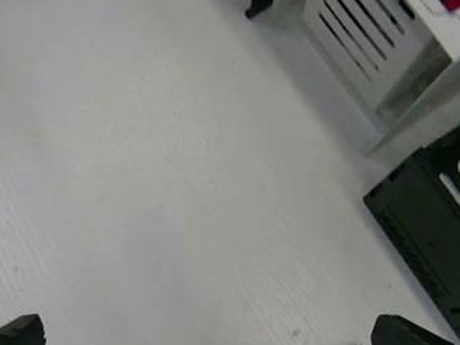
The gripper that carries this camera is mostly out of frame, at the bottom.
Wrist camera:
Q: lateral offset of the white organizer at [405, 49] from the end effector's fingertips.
That's 94 millimetres to the right.
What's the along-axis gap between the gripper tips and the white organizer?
159 millimetres.
